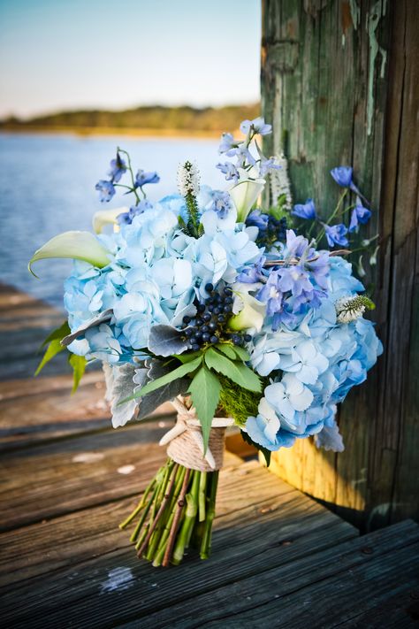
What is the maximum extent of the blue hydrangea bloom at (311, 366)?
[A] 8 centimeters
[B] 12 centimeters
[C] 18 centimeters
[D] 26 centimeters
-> C
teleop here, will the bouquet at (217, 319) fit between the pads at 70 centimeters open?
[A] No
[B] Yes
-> B
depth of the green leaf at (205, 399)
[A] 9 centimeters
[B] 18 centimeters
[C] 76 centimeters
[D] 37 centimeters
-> C
